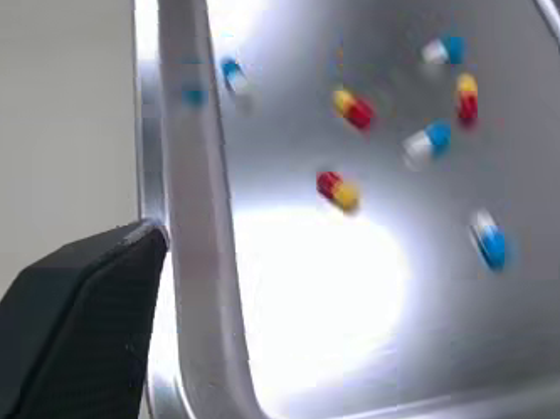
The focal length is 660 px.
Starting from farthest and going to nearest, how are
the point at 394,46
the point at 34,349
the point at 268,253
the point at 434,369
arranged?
1. the point at 394,46
2. the point at 268,253
3. the point at 434,369
4. the point at 34,349

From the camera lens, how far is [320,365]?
213 mm

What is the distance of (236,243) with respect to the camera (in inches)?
9.47

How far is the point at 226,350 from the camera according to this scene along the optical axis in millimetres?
214

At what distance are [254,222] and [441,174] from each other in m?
0.07

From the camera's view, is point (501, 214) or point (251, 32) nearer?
point (501, 214)

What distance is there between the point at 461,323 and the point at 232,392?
0.257ft

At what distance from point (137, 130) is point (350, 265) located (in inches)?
3.58

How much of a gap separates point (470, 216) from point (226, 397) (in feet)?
0.36

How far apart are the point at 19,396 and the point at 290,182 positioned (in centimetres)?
19.7

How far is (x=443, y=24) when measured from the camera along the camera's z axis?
292 mm

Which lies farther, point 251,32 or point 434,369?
point 251,32

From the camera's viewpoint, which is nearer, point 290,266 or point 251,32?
point 290,266

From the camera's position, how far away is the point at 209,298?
220 mm

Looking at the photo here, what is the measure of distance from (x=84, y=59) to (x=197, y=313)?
0.14m

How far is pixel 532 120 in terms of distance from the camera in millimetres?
259

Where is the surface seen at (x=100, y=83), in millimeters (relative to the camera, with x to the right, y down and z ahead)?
(-76, -54, 288)

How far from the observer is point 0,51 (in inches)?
11.99

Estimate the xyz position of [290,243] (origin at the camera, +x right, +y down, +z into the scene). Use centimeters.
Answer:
(0.4, 1.2, 23.9)

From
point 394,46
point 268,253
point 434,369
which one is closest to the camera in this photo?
point 434,369

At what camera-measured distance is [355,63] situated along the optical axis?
11.13 inches

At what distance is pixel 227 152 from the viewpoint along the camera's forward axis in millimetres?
262

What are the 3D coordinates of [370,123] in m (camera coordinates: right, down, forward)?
(0.037, -0.035, 0.265)
